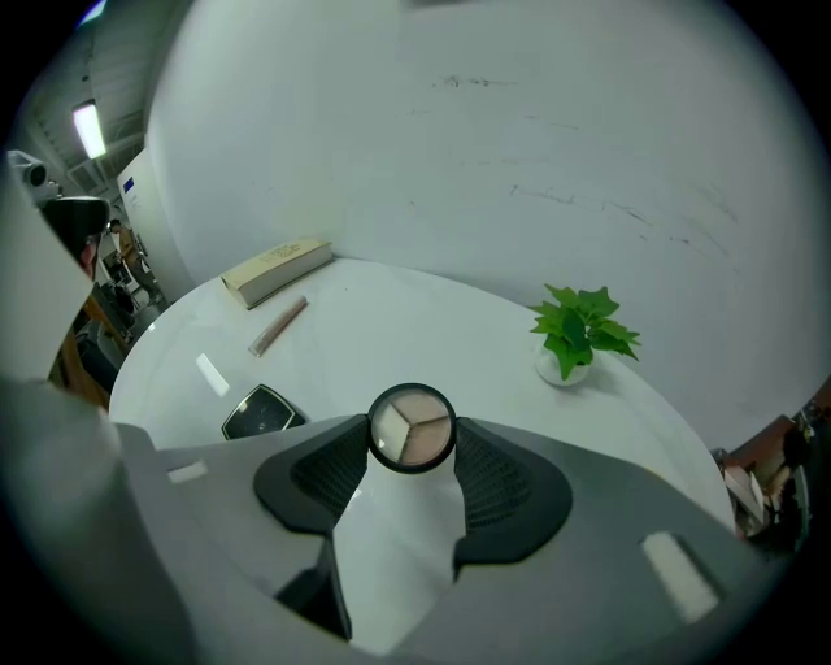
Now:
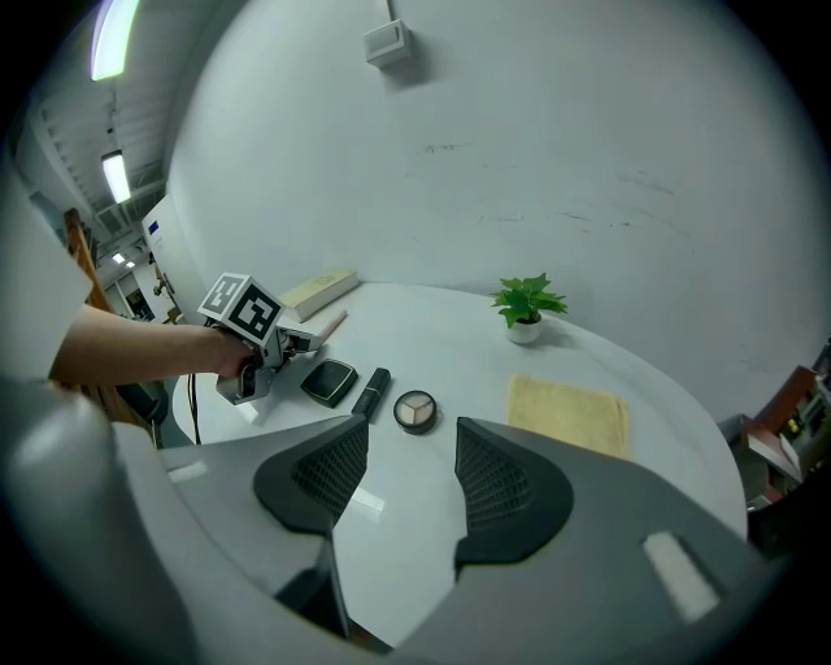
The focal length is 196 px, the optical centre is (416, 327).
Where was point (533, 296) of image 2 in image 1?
[592, 323]
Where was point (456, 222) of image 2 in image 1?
[476, 187]
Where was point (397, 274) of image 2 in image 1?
[384, 251]
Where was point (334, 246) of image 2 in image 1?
[305, 206]
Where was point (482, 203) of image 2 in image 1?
[518, 166]
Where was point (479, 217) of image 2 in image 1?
[511, 185]
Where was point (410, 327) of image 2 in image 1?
[394, 336]
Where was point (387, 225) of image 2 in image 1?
[376, 181]
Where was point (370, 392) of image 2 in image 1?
hidden
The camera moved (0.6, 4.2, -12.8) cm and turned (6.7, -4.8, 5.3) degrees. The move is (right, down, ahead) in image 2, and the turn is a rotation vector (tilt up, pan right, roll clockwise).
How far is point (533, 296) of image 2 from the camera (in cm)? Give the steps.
Same point in image 1: (592, 323)
Lens distortion: too large to triangulate
Estimated depth ≈ 25.9 cm
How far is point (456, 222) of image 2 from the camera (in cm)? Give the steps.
Same point in image 1: (476, 187)
Lens distortion: too large to triangulate
Estimated depth ≈ 39.5 cm
